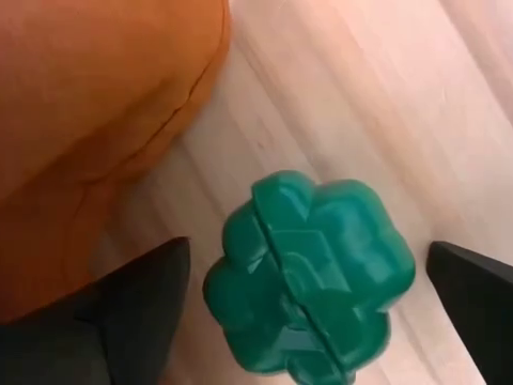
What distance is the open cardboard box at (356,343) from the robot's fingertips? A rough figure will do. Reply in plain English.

I can't answer that: there isn't an open cardboard box in the photo.

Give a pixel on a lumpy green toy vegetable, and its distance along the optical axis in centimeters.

(305,279), 7 cm

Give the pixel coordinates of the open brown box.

I can't answer that: there isn't an open brown box in the photo.

